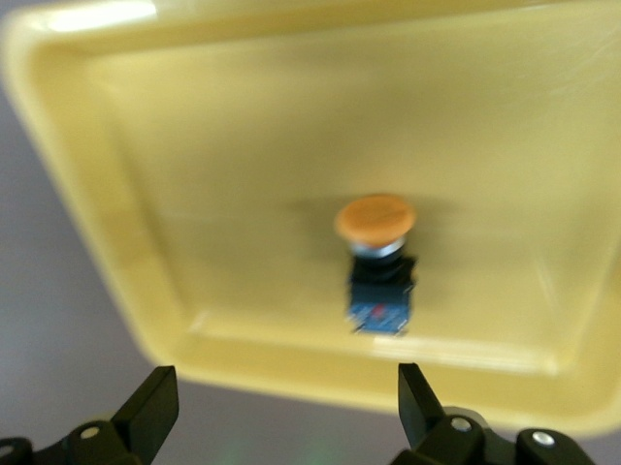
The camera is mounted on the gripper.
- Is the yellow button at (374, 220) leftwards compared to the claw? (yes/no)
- No.
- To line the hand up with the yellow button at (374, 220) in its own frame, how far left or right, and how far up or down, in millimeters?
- It's 43 mm to the right and 63 mm up in the gripper's frame.
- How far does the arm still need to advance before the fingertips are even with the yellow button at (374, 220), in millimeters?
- The yellow button at (374, 220): 40 mm.
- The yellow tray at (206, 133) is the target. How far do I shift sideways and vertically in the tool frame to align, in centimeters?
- In the gripper's own frame, pointing the fingers straight at the yellow tray at (206, 133) calls for a shift of 4.9 cm to the left and 11.1 cm up.
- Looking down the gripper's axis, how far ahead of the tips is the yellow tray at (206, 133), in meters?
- Around 0.064 m forward.
